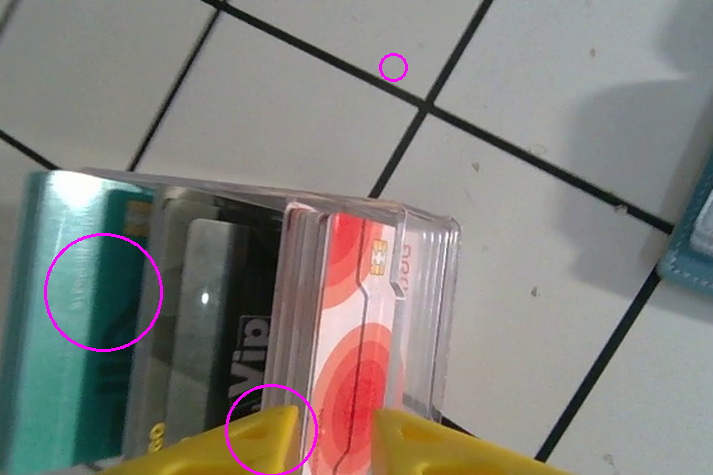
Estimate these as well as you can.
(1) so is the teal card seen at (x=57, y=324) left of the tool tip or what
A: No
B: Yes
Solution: B: Yes
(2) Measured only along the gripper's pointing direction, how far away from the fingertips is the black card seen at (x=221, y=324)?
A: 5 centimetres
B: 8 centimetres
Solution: A: 5 centimetres
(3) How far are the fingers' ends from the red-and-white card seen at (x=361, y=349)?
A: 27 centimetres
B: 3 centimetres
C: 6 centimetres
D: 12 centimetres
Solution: C: 6 centimetres
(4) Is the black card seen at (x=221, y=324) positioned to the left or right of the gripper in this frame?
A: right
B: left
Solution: B: left
